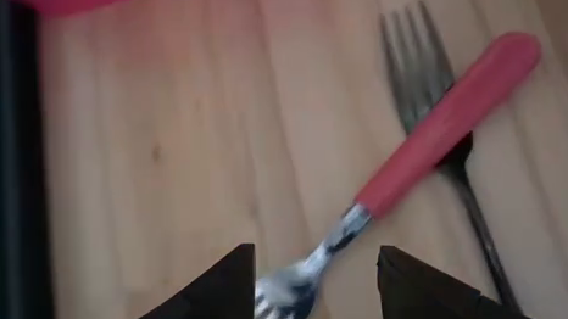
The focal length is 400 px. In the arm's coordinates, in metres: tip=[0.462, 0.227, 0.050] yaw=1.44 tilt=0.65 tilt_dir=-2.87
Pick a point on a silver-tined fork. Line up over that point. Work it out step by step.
Silver-tined fork: at (285, 289)
Where the gripper would land: (355, 275)
Error right in the image ≈ -0.028 m
Error up in the image ≈ -0.006 m
Image right, in the arm's axes = (cos(yaw), sin(yaw)) = (cos(1.44), sin(1.44)) = (0.130, 0.991)
Image up, in the arm's axes = (-sin(yaw), cos(yaw)) = (-0.991, 0.130)
Move = error right · image right + error up · image up = -0.028 · (0.130, 0.991) + (-0.006) · (-0.991, 0.130) = (0.002, -0.029) m
Target = tip + move = (0.462, 0.227) + (0.002, -0.029) = (0.464, 0.198) m
Distance to move = √(0.002² + (-0.029)²) = 0.029 m
Lined up before moving (within 0.02 m)? 0.029 ≥ 0.02, so no
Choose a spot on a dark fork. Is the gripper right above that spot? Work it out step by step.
Dark fork: at (422, 78)
Where the gripper would land: (355, 275)
Error right in the image ≈ 0.034 m
Error up in the image ≈ 0.082 m
Image right, in the arm's axes = (cos(yaw), sin(yaw)) = (cos(1.44), sin(1.44)) = (0.130, 0.991)
Image up, in the arm's axes = (-sin(yaw), cos(yaw)) = (-0.991, 0.130)
Move = error right · image right + error up · image up = 0.034 · (0.130, 0.991) + 0.082 · (-0.991, 0.130) = (-0.077, 0.044) m
Target = tip + move = (0.462, 0.227) + (-0.077, 0.044) = (0.385, 0.271) m
Distance to move = √((-0.077)² + 0.044²) = 0.089 m
Lined up (within 0.02 m)? 0.089 ≥ 0.02, so no
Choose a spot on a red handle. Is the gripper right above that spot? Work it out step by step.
Red handle: at (484, 88)
Where the gripper would land: (355, 275)
Error right in the image ≈ 0.056 m
Error up in the image ≈ 0.071 m
Image right, in the arm's axes = (cos(yaw), sin(yaw)) = (cos(1.44), sin(1.44)) = (0.130, 0.991)
Image up, in the arm's axes = (-sin(yaw), cos(yaw)) = (-0.991, 0.130)
Move = error right · image right + error up · image up = 0.056 · (0.130, 0.991) + 0.071 · (-0.991, 0.130) = (-0.063, 0.065) m
Target = tip + move = (0.462, 0.227) + (-0.063, 0.065) = (0.399, 0.292) m
Distance to move = √((-0.063)² + 0.065²) = 0.091 m
Lined up (within 0.02 m)? 0.091 ≥ 0.02, so no
